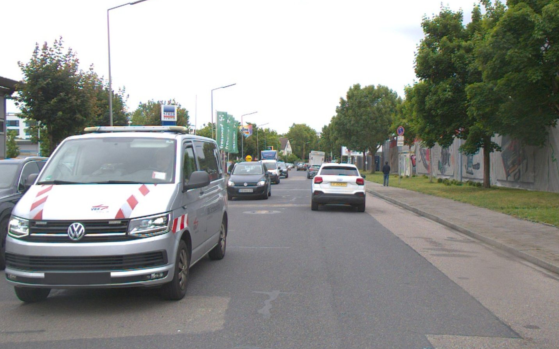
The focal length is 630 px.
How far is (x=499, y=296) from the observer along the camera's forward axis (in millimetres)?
7554

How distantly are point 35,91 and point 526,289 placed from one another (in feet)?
75.7

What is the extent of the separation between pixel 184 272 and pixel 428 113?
26081 mm

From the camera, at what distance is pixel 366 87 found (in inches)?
2993

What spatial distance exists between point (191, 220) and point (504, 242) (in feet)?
24.4

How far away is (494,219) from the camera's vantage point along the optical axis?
672 inches

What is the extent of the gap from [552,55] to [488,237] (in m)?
8.98

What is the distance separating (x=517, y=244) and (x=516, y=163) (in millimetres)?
22605

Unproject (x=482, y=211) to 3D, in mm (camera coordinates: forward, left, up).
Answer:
(19540, -6359, -1112)

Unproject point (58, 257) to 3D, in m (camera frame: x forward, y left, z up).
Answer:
(6.93, 2.37, -0.85)

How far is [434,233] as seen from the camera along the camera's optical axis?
14.8m

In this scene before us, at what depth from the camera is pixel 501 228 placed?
15.1m

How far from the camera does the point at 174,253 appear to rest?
283 inches

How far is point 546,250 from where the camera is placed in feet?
37.5

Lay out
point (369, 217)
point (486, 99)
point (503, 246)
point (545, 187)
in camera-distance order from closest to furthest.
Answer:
point (503, 246), point (369, 217), point (486, 99), point (545, 187)

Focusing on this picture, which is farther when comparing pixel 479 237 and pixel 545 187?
pixel 545 187

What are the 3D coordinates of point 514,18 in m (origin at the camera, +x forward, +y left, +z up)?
(20.64, -7.84, 4.95)

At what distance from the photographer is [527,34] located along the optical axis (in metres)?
20.8

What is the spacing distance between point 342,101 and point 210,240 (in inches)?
2695

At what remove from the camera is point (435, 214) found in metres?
19.1

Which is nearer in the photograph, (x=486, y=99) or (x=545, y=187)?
(x=486, y=99)

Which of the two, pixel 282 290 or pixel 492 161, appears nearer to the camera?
pixel 282 290

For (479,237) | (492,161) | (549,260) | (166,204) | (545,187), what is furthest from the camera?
(492,161)
